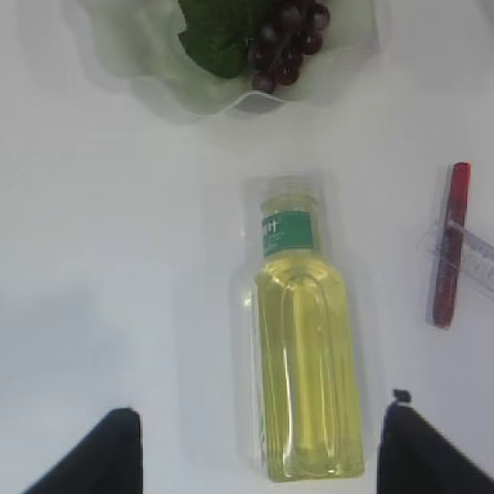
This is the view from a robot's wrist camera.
1. Please report the left/right offset of the yellow bottle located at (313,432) from the gripper. (Unit: millimeters) Return JSON. Count right as positive.
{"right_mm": 34}
2. How far does the hand need to go straight ahead to be even with the yellow bottle in millimeters? Return JSON.
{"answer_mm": 218}
